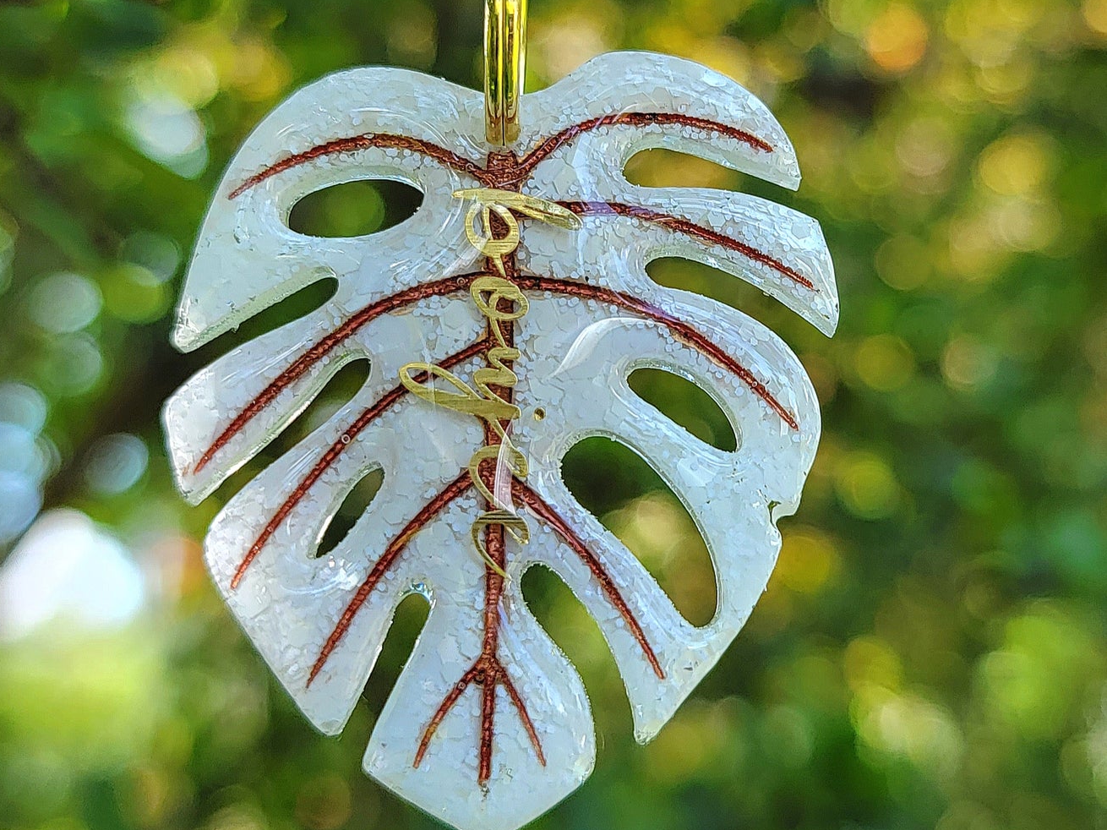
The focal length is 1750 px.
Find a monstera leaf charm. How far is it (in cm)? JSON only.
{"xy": [494, 407], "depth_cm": 10.8}
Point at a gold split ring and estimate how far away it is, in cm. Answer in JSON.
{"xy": [504, 21], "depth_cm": 11.1}
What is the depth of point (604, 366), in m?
0.11
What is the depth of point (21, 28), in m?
0.14
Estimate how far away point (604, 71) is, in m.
0.11
